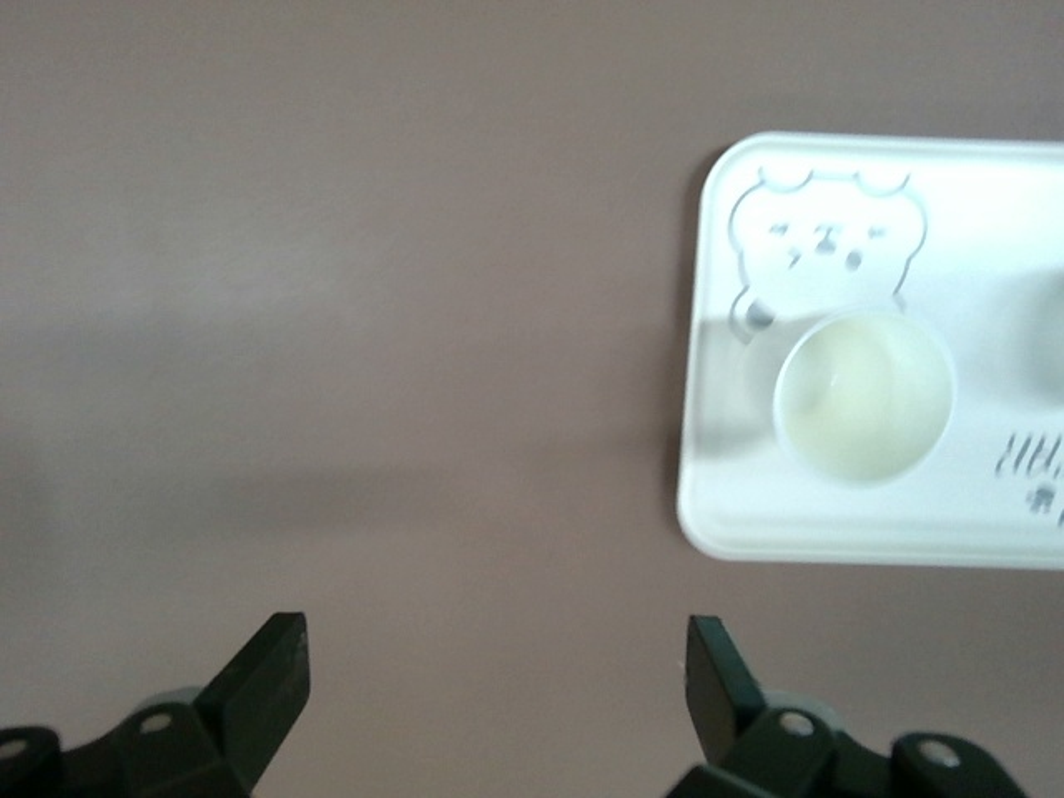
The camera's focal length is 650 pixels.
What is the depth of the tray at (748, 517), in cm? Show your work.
Real span ≈ 22.8 cm
Opposite edges: (869, 562), (881, 139)
Span in pixels = √((881 − 869)² + (562 − 139)²) = 423 px
Depth = focal length × real span ÷ span in pixels = 650 × 22.8 ÷ 423 = 35.0 cm
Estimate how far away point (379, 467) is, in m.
0.36
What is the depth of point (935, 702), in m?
0.39
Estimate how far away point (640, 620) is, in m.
0.38
